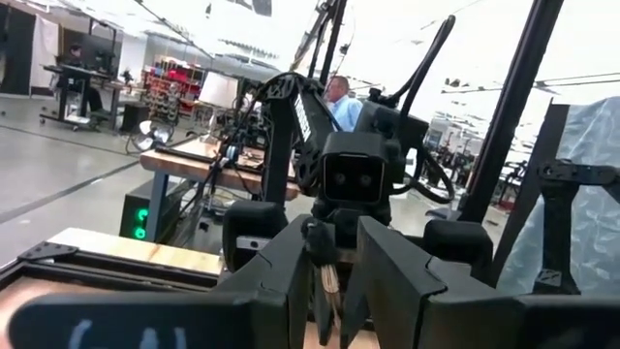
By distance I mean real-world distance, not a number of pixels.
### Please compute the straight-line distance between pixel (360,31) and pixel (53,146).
4.25 meters.

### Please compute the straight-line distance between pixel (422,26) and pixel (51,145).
5.07 meters.

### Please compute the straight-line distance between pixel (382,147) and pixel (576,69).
4.59 meters.

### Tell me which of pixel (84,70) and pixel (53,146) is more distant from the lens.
Pixel (84,70).

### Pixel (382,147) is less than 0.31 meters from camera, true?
Yep.

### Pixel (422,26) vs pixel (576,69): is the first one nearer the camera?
Nope.

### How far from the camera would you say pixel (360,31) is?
4.30 meters.

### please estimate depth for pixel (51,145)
3.91 meters.

